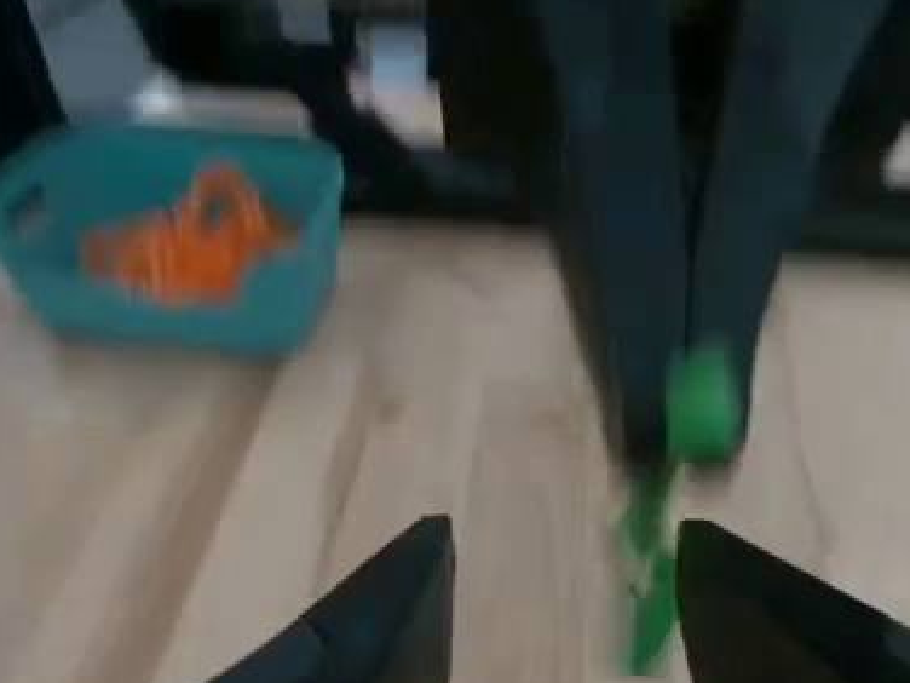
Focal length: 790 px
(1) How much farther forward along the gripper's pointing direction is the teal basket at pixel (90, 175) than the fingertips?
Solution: 32.3 centimeters
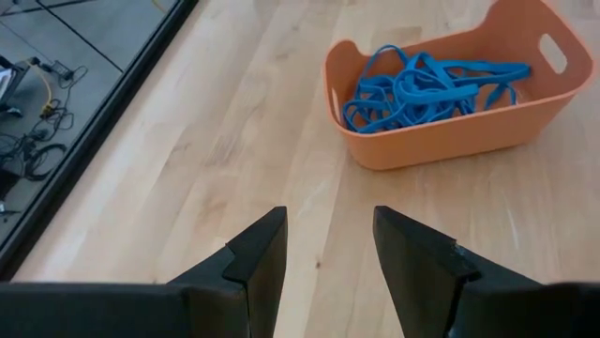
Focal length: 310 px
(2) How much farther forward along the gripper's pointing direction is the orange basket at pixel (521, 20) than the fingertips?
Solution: 14.4 centimeters
